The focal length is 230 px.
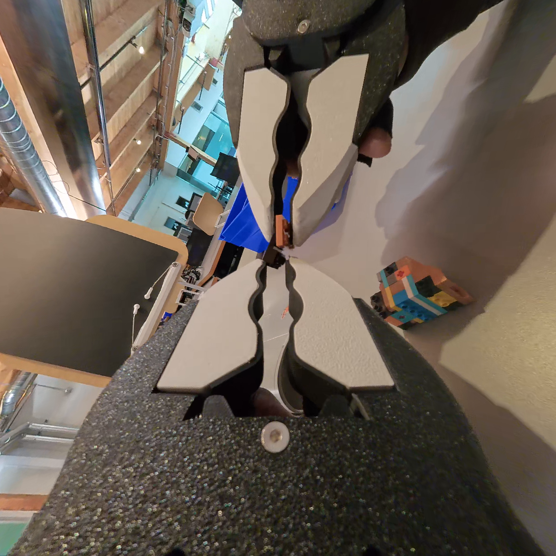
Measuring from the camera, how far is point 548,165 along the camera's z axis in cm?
13.9

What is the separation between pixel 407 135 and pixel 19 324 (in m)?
0.694

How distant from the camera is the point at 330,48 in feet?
0.368

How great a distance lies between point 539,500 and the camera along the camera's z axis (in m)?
0.095

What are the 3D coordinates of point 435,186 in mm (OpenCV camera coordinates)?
(137, -80, 203)

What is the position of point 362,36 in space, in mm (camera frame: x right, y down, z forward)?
(39, -112, 109)

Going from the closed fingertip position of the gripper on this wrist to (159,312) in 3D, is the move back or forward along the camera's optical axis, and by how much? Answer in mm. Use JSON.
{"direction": "forward", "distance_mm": 348}

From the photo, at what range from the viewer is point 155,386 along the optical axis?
6.4cm

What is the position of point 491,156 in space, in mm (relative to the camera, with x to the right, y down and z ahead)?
(156, -89, 171)

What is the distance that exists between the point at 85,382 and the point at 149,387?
20.02 inches

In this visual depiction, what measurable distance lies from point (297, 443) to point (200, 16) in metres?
7.105

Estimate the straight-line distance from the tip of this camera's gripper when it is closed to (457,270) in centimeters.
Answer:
12.3

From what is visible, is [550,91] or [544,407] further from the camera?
[550,91]

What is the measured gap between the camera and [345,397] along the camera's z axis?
6.2 centimetres

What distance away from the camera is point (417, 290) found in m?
0.140

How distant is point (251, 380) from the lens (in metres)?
0.073

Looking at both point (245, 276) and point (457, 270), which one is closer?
point (245, 276)

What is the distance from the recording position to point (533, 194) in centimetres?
13.9

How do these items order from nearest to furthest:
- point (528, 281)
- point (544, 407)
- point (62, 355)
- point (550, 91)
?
point (544, 407)
point (528, 281)
point (550, 91)
point (62, 355)

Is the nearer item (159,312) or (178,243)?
(159,312)

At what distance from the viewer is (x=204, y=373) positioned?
67mm

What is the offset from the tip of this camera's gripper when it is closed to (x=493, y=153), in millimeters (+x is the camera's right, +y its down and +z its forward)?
(158, -82, 26)

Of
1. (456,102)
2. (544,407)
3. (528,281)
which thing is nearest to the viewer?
(544,407)

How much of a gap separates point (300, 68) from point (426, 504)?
182mm

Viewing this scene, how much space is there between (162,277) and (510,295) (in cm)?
55.5

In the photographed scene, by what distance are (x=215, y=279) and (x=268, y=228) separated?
1.709 meters

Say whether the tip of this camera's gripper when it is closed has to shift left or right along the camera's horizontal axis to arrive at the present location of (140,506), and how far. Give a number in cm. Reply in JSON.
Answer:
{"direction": "left", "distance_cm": 2.4}
